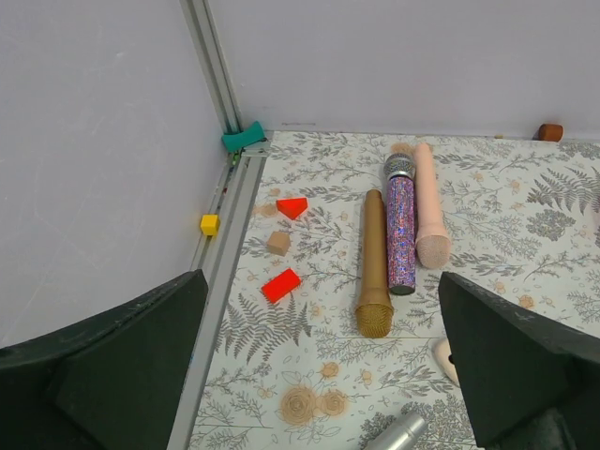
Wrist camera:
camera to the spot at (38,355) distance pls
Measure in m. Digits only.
0.073

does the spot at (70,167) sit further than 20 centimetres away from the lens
yes

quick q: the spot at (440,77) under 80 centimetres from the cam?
yes

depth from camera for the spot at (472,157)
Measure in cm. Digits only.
67.5

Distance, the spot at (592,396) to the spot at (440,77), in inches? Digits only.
26.1

